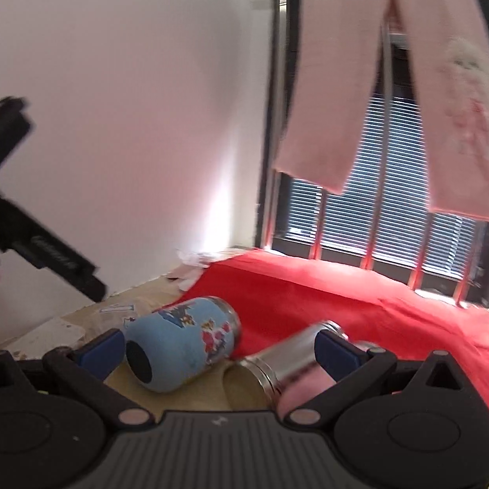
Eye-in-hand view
1. Which way, left or right, should the blue cup at (x=181, y=342) be dragged across the image to reach the steel cup at (x=283, y=362)?
Right.
2. Which direction, right or left, gets the blue cup at (x=181, y=342) over to the pink cup at (x=302, y=389)?
Right.
3. With the gripper camera view in mind, would the blue cup at (x=181, y=342) be narrower than 3 cm?
Nope.
